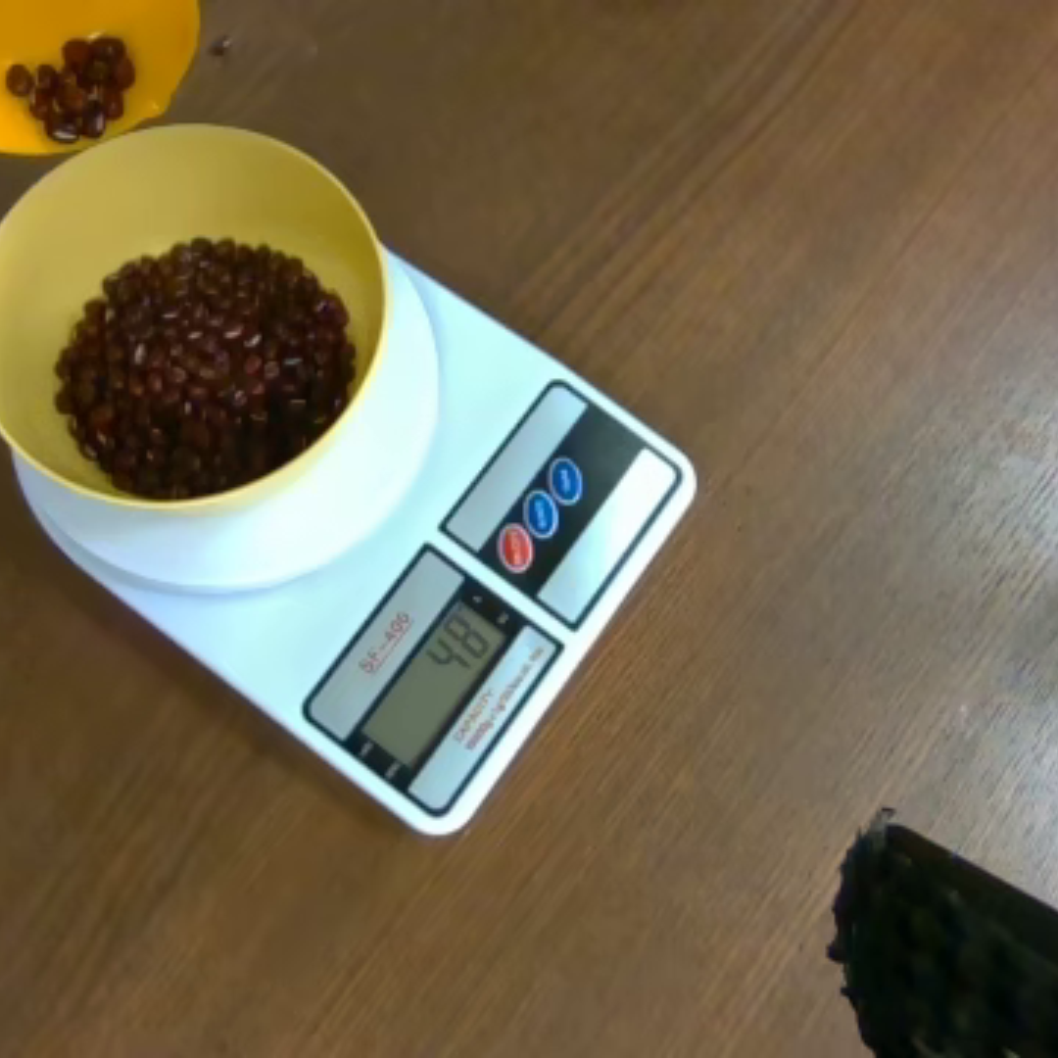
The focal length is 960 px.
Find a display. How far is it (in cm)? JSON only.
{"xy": [454, 659], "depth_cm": 30.6}
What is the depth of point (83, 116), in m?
0.222
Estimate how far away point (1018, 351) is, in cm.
35.4
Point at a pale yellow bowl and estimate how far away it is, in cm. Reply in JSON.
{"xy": [186, 180], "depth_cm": 29.9}
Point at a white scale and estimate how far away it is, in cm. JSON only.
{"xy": [395, 601], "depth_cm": 30.8}
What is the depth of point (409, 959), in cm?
29.7
